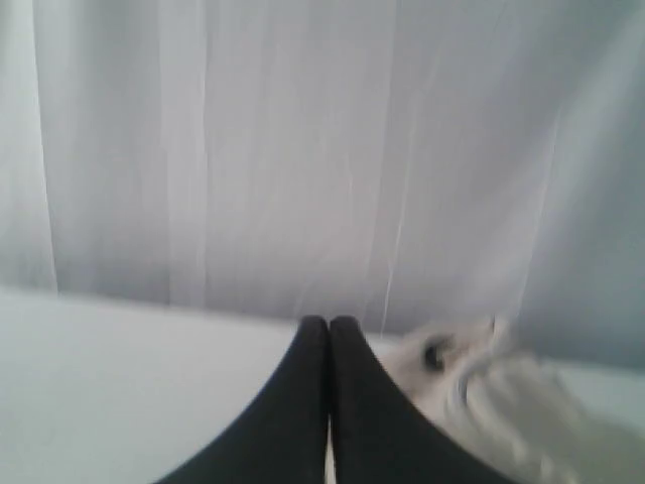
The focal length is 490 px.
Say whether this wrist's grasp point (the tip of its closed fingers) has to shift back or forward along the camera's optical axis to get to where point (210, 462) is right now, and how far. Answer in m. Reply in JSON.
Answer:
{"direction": "back", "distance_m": 0.056}

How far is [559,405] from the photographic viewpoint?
1.375 feet

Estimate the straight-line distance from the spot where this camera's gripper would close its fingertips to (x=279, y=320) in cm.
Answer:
73.9

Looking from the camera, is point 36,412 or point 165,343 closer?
point 36,412

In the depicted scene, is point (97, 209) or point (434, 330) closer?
point (434, 330)

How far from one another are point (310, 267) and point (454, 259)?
8.87 inches

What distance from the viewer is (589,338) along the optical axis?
2.602 ft

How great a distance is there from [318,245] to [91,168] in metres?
0.371

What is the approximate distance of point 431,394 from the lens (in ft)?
1.289

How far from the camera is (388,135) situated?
28.22 inches

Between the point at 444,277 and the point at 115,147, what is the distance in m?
0.546

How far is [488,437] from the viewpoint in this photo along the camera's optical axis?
0.339 m

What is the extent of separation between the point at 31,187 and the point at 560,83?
798mm

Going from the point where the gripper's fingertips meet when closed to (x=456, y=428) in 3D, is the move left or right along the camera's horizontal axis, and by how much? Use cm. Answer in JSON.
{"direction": "right", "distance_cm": 9.3}

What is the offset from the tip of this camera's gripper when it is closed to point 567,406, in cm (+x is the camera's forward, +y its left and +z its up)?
(30.4, -20.6, -12.6)

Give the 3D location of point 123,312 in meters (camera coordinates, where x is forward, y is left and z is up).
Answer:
(0.798, 0.316, -0.148)

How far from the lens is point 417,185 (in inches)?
29.04

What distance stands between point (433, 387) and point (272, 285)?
0.451 metres

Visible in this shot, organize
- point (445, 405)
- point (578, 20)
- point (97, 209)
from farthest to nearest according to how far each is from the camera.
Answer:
point (97, 209), point (578, 20), point (445, 405)

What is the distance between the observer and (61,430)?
0.543 meters

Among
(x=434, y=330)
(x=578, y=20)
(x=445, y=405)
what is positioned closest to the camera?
(x=445, y=405)

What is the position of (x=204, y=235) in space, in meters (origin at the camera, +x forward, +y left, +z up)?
(0.796, 0.188, -0.026)

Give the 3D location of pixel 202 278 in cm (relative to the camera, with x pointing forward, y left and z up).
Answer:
(82.7, 19.8, -9.9)

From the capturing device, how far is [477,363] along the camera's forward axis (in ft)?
1.367

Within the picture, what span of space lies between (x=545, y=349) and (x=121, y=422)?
24.96 inches

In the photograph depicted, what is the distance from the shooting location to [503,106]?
27.24 inches

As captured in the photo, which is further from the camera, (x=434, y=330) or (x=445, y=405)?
(x=434, y=330)
